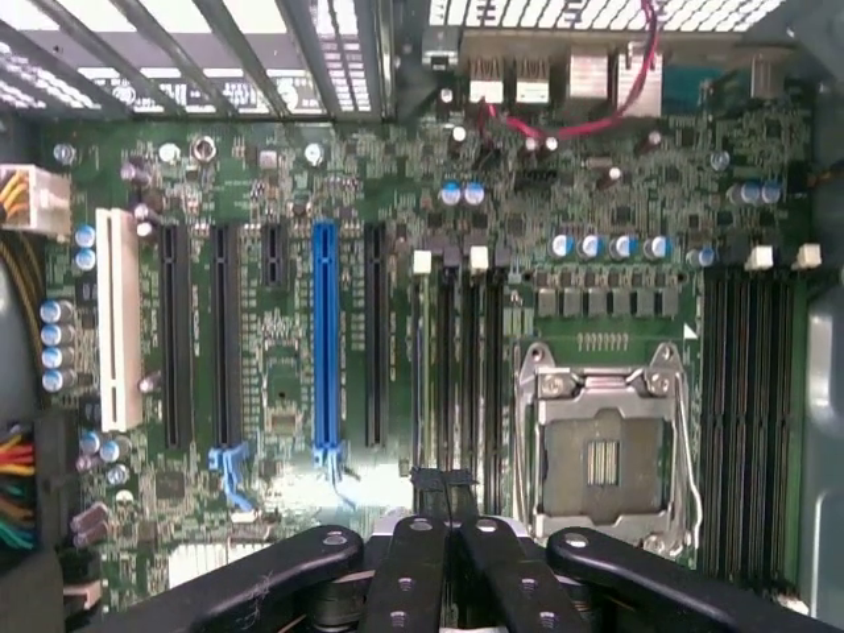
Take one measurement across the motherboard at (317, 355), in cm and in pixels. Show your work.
True size ≈ 28.5 cm
Edges: (51, 368), (729, 335)
Apparent size = √((729 - 51)² + (368 - 335)²) = 679 px
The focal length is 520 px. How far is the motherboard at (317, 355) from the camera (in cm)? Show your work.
Depth = focal length · true size / apparent size = 520 · 28.5 / 679 = 21.8 cm
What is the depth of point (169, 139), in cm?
21.3
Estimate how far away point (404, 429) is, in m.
0.222
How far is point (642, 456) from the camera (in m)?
0.224
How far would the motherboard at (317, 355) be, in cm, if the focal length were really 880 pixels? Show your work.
Depth = focal length · true size / apparent size = 880 · 28.5 / 679 = 36.9 cm
